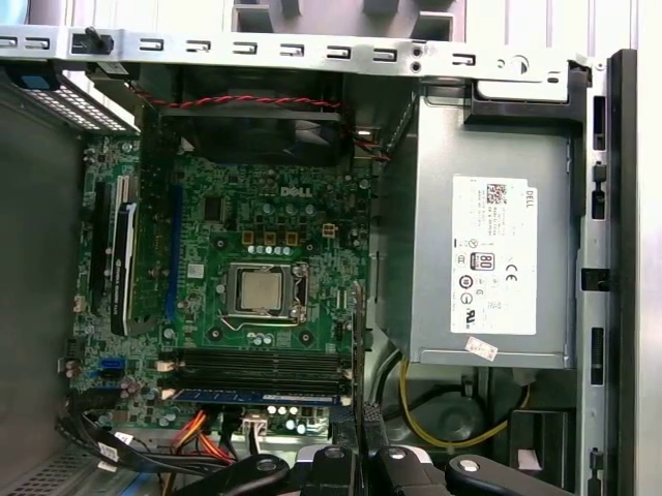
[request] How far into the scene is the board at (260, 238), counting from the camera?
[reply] Maybe 343 millimeters.
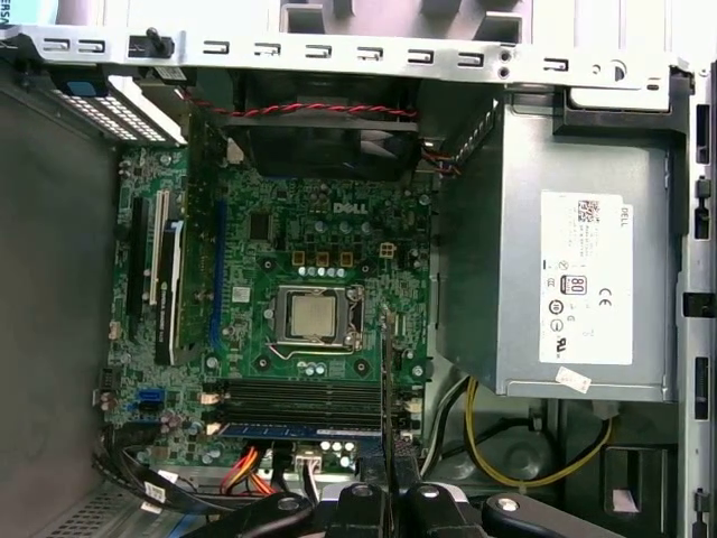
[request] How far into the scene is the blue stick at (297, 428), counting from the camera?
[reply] Maybe 321 millimeters.
